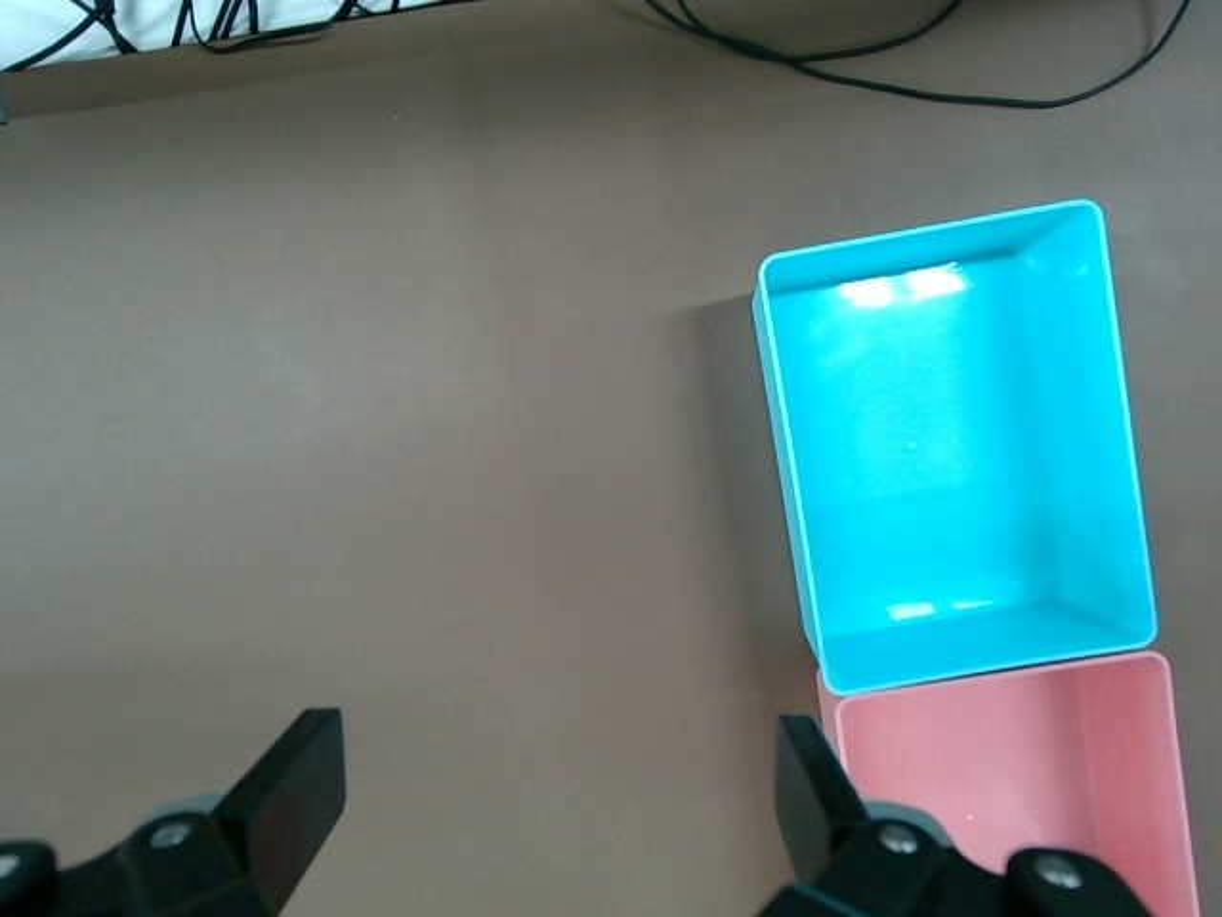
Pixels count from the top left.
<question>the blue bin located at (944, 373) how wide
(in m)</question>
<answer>0.250</answer>
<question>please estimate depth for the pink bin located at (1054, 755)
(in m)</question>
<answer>0.639</answer>
